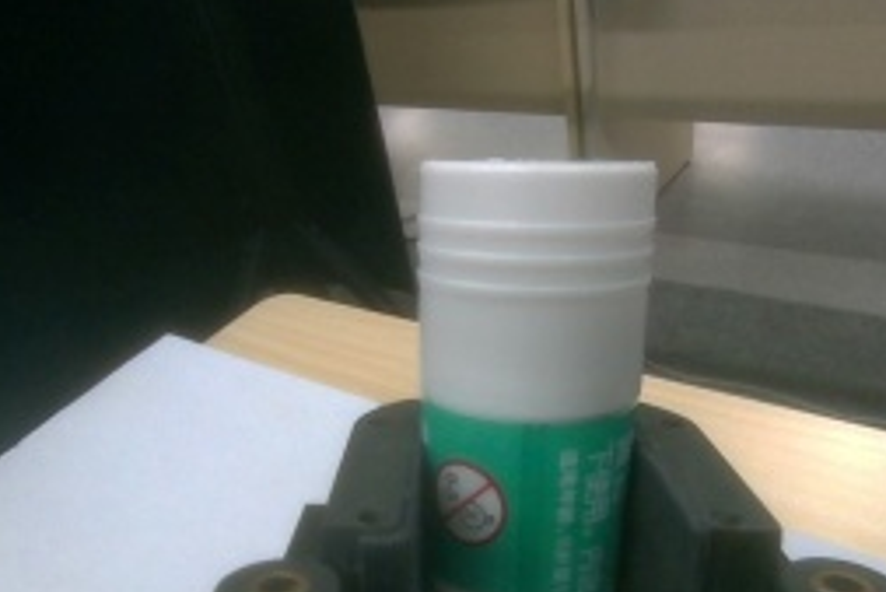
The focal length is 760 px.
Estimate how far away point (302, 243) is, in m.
1.29
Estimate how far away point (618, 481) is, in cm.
8.9
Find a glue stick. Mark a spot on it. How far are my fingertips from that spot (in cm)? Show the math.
Where the fingertips would meet: at (510, 454), depth ≈ 11.2 cm
Glue stick: at (537, 225), depth ≈ 7.7 cm
Ahead = object depth − fingertip depth = 7.7 − 11.2 = -3.5 cm
Right of the fingertips ≈ 0.0 cm
Down from the fingertips ≈ -2.5 cm
Straight-line distance = √(ahead² + right² + down²) = √((-3.5)² + 0.0² + (-2.5)²) = 4.3 cm
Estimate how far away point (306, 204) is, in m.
1.30
